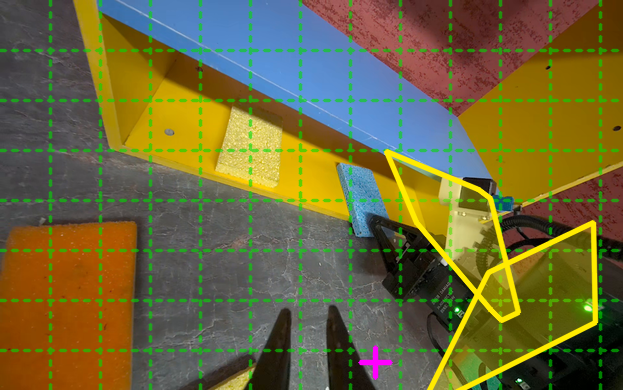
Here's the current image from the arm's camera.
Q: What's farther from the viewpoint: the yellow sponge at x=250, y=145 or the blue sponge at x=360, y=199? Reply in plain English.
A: The blue sponge is the farther one.
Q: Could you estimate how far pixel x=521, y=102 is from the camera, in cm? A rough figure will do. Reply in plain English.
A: Estimated at 34 centimeters.
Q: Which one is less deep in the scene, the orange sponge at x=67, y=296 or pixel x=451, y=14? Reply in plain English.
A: The nearer one is the orange sponge at x=67, y=296.
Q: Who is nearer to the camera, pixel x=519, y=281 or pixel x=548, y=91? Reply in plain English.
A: That's pixel x=519, y=281.
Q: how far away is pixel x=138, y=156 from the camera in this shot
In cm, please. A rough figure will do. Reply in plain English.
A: The depth is 23 centimeters.
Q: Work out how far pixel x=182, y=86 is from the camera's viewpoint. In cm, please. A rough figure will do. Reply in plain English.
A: It's 30 centimeters away.
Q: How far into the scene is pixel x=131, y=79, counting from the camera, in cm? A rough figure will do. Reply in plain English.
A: Close to 20 centimeters.
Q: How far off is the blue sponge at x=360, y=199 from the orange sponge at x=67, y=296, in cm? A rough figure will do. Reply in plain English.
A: The distance is about 33 centimeters.
